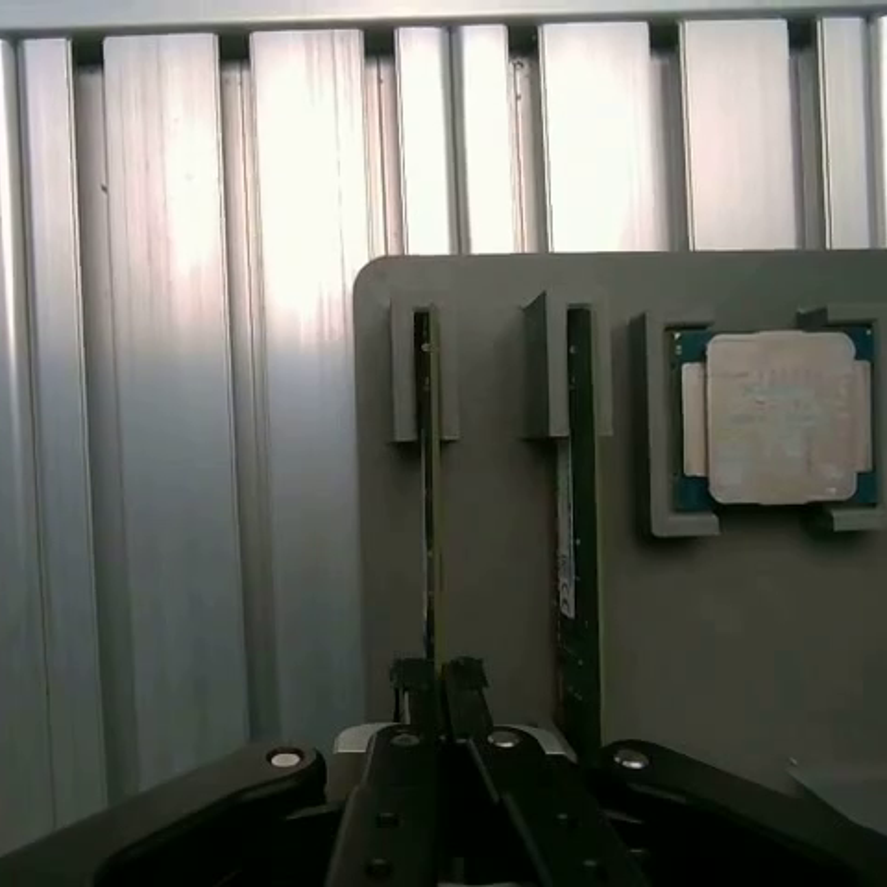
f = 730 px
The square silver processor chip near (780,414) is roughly 0.043 m across.
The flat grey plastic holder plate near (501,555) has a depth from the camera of 0.192 m.
